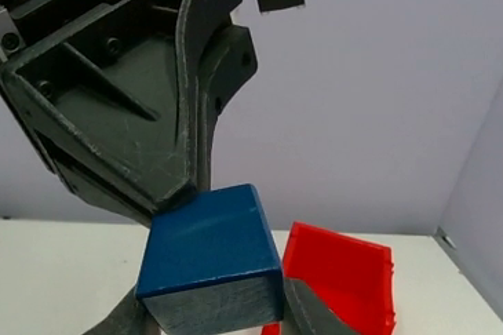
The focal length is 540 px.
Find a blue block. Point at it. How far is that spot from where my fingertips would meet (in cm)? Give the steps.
Where the fingertips would meet: at (223, 276), depth ≈ 14.9 cm
Blue block: at (210, 279), depth ≈ 11.8 cm
Ahead = object depth − fingertip depth = 11.8 − 14.9 = -3.1 cm
Right of the fingertips ≈ -0.3 cm
Down from the fingertips ≈ -0.3 cm
Straight-line distance = √(ahead² + right² + down²) = √((-3.1)² + (-0.3)² + (-0.3)²) = 3.1 cm
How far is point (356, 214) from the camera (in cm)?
81.4
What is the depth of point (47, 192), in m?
0.708
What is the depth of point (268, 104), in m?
0.703
